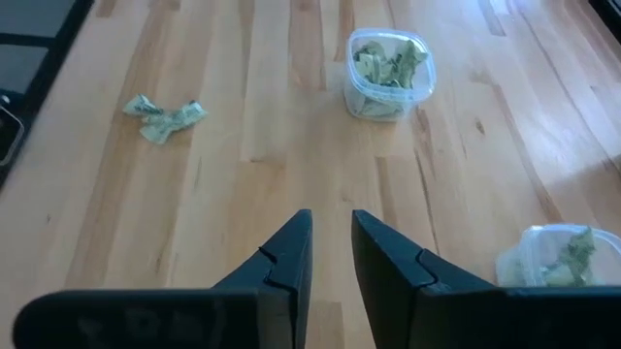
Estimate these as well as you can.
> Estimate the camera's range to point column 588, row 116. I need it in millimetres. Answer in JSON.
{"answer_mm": 381}
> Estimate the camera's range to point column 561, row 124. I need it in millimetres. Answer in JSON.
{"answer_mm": 369}
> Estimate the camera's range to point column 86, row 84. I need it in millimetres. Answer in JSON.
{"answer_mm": 313}
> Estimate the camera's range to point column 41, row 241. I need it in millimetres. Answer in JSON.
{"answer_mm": 238}
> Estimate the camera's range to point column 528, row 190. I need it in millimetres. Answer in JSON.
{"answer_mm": 318}
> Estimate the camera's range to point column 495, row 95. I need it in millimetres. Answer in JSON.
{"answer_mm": 379}
